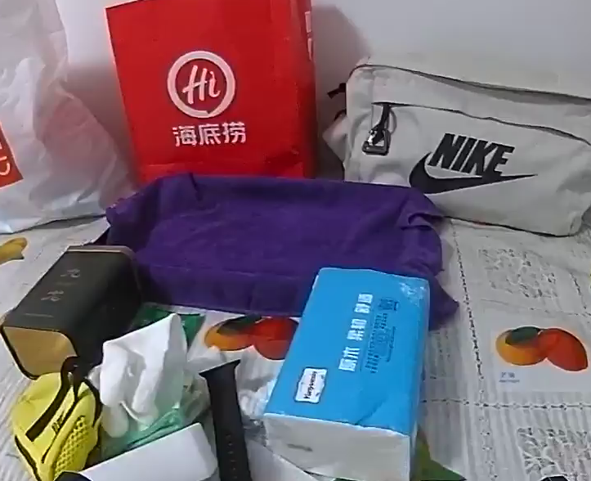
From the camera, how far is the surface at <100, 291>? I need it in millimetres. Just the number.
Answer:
398
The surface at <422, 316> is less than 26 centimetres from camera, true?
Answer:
No.
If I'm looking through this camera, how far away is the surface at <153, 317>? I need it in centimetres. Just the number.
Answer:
44.3
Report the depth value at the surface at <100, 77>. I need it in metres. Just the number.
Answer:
0.711
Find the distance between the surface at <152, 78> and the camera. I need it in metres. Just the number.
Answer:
0.591
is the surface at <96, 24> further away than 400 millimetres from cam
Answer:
Yes.
